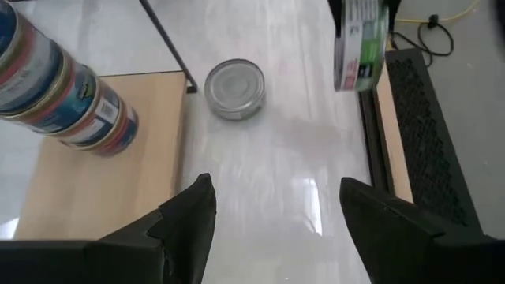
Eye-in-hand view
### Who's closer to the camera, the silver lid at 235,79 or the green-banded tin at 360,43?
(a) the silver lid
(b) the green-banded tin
b

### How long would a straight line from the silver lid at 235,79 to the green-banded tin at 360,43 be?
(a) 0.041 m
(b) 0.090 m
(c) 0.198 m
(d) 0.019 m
c

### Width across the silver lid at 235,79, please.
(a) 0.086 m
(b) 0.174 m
a

